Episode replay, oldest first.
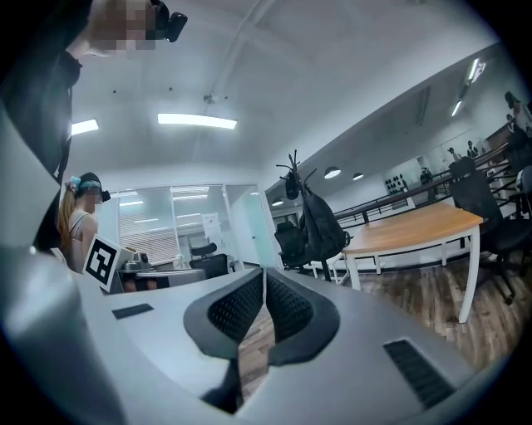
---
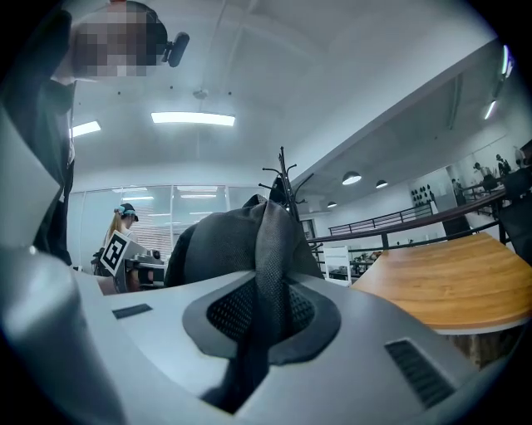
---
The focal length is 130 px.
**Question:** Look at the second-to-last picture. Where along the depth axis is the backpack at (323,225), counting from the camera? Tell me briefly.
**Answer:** 86cm.

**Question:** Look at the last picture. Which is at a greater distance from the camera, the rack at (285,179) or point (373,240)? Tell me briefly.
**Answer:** That would be point (373,240).

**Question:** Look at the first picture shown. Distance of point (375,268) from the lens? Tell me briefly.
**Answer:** It's 142cm away.

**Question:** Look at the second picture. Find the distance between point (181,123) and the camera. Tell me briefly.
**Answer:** Close to 179cm.

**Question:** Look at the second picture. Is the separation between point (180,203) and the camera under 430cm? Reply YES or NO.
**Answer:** YES

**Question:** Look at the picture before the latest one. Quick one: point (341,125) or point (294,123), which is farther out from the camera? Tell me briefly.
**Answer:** Point (294,123) is further away.

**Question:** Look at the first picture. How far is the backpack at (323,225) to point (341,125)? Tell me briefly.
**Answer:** Roughly 171cm in a straight line.

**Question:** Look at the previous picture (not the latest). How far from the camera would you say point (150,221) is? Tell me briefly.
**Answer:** Roughly 181cm.

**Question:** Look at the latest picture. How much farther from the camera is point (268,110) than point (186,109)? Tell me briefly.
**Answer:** About 48cm further away.

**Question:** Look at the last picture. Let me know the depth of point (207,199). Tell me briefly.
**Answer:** Roughly 240cm.

